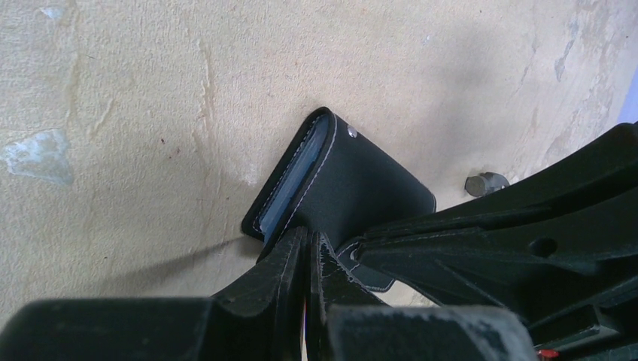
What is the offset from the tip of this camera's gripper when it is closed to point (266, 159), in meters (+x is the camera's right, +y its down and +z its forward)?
(-0.018, -0.035, -0.002)

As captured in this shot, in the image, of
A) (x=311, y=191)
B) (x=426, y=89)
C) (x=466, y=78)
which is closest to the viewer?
(x=311, y=191)

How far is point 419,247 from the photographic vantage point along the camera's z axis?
0.149m

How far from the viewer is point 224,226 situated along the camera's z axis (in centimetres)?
14.4

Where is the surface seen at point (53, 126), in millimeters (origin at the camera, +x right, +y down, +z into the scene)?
(-82, -17, 97)

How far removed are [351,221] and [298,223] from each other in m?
0.033

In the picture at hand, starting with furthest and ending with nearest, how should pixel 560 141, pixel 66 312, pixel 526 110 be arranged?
1. pixel 560 141
2. pixel 526 110
3. pixel 66 312

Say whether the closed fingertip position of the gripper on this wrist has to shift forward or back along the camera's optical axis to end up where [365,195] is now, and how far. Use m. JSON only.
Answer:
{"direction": "forward", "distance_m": 0.029}

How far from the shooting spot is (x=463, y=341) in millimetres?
31

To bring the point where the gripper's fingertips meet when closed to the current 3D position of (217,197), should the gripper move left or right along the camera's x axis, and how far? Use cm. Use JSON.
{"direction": "left", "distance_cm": 3.7}

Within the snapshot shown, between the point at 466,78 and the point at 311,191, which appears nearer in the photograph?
the point at 311,191

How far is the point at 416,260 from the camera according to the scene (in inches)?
6.04

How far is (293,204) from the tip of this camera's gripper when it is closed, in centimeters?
1.7

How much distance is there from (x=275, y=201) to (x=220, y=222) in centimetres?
2.6

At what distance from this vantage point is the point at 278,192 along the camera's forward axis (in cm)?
15.2

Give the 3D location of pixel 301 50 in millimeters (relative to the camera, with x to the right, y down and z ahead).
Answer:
(-10, -58, 141)

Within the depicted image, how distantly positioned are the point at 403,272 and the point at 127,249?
123 mm

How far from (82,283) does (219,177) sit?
6.1cm

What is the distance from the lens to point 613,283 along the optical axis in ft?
0.371

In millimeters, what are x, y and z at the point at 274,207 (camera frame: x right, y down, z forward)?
(-23, 12, 152)

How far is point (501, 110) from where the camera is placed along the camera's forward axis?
27.5 cm

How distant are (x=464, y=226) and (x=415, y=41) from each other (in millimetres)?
108

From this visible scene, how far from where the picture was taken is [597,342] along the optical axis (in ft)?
0.416

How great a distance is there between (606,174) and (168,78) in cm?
16.1

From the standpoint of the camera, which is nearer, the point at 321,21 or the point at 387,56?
the point at 321,21

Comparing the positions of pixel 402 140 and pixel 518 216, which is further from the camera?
pixel 402 140

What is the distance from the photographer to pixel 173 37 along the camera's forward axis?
10.9 centimetres
